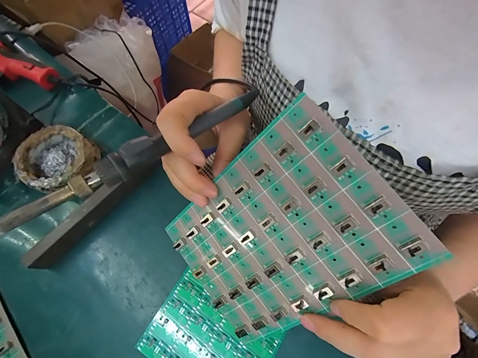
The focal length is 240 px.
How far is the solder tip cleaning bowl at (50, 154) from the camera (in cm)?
30.8
